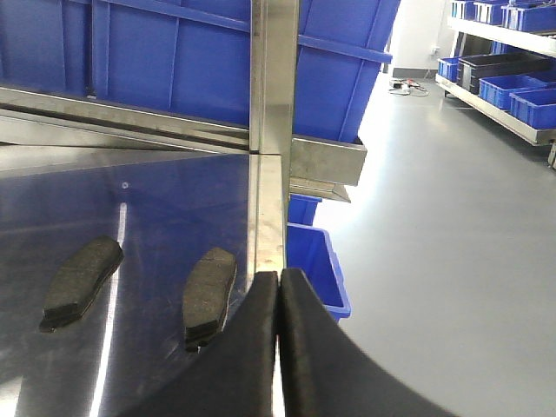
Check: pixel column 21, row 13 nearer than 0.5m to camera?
nope
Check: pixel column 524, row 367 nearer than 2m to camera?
yep
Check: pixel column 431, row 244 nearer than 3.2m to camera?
yep
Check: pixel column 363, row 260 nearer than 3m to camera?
yep
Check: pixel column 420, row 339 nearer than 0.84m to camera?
nope
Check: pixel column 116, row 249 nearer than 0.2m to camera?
nope
